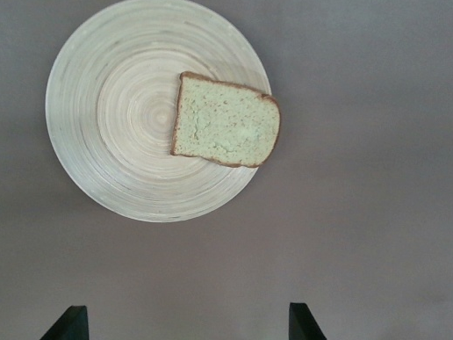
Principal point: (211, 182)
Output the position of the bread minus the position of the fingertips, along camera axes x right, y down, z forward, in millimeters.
(32, -144, 298)
